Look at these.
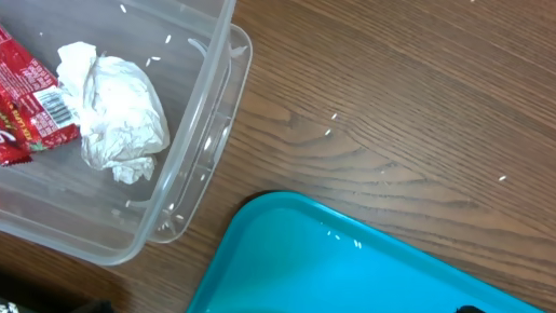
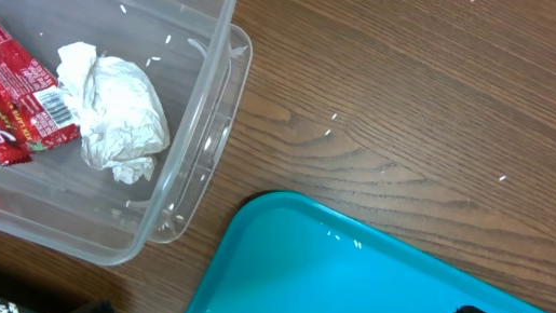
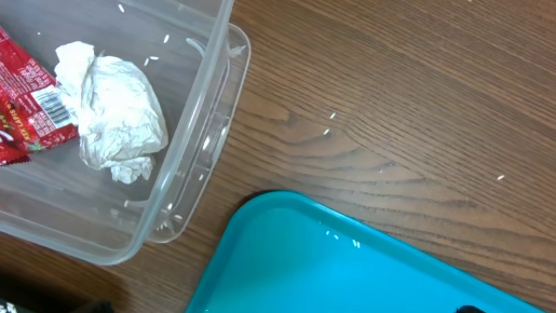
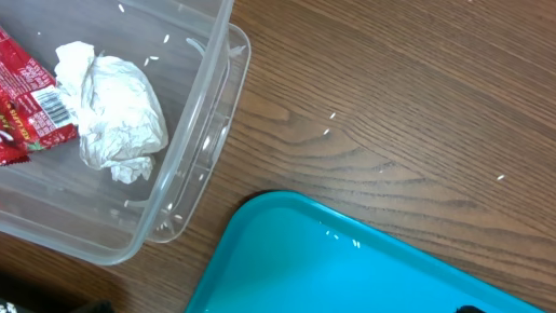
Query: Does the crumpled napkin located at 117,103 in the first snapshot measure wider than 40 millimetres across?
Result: Yes.
